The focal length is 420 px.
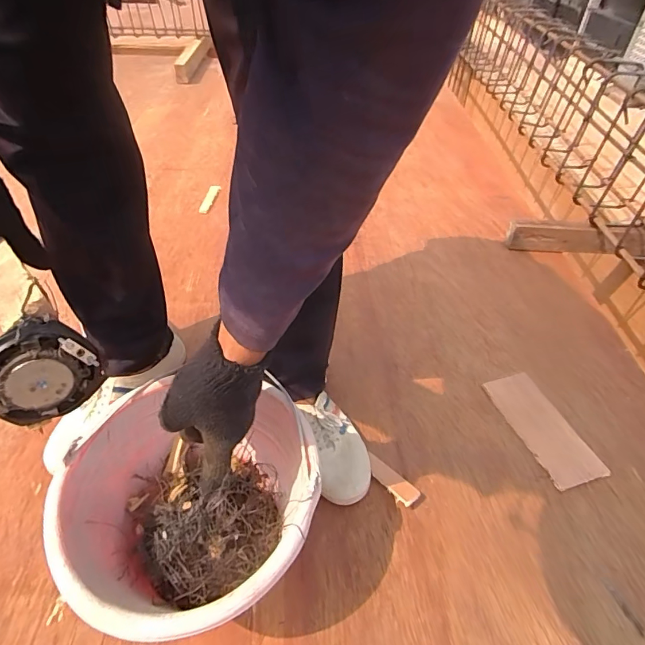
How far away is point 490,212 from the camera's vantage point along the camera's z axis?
115.0cm

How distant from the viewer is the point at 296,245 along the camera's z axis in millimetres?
264

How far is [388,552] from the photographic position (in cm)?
51.6

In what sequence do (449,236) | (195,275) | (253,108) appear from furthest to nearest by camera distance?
(449,236) → (195,275) → (253,108)

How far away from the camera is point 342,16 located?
0.599 ft

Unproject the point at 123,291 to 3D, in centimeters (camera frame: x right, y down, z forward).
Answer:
(-25.6, -4.0, 54.8)

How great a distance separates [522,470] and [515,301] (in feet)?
1.254

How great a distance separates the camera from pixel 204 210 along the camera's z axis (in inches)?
42.27

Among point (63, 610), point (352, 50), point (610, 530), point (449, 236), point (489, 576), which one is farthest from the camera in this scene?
point (449, 236)

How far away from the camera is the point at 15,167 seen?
17.36 inches

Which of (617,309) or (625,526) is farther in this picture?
(617,309)

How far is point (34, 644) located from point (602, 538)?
0.668 meters

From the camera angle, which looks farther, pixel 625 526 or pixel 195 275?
pixel 195 275

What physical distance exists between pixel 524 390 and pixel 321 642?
18.51 inches

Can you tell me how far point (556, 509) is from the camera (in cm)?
57.2

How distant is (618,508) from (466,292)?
45.6 cm

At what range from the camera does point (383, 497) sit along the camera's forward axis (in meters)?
0.563

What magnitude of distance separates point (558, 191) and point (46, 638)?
167.1cm

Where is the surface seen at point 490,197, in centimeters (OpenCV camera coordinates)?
(48.0, -35.8, 121.3)

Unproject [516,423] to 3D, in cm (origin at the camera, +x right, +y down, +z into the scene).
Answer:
(29.9, 15.5, 65.4)

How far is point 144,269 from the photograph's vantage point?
566mm

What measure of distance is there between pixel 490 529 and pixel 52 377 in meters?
0.528

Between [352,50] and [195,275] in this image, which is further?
[195,275]
